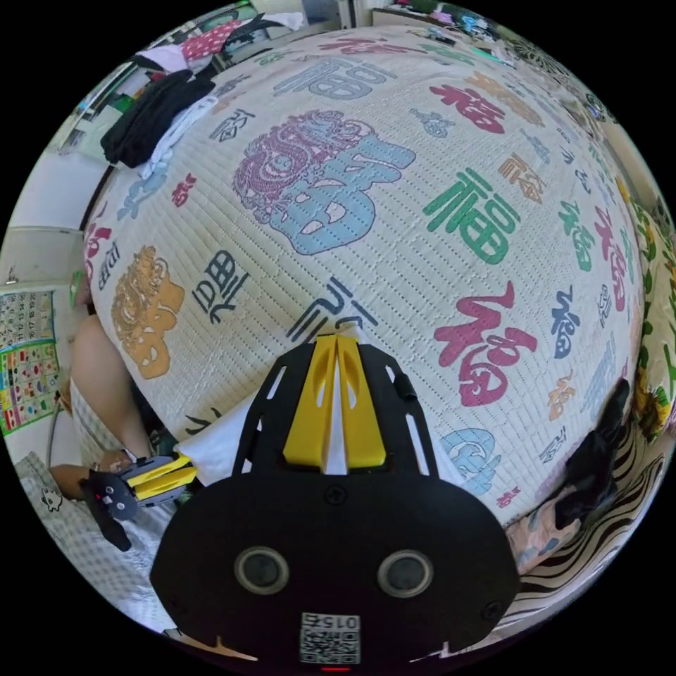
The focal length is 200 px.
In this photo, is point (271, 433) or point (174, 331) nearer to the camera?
point (271, 433)

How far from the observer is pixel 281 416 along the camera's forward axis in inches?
2.82

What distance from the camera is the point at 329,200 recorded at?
0.16 meters

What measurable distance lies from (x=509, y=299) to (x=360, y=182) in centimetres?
18.8

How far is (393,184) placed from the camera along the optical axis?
15.1 cm

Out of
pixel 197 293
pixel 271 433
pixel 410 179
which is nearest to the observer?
pixel 271 433

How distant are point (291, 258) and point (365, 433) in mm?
161

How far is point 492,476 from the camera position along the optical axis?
0.19 meters

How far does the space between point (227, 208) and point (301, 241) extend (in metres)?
0.10

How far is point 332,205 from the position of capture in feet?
0.52

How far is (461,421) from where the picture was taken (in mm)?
176

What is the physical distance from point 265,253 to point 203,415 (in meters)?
0.21

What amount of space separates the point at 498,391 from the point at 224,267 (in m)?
0.32

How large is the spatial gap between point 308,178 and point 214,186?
12.1cm

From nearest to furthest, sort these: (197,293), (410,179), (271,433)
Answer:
(271,433) < (410,179) < (197,293)

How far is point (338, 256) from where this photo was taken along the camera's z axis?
16.7 centimetres

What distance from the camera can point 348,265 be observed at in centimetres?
16.7

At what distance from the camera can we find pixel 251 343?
7.35 inches

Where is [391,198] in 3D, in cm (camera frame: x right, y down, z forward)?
(5.0, -13.8, 15.4)

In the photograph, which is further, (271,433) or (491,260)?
(491,260)

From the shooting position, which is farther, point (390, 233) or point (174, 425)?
point (174, 425)

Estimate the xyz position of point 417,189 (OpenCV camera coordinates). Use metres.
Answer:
(0.077, -0.151, 0.150)

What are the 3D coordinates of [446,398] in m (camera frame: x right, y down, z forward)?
(0.106, 0.054, 0.174)
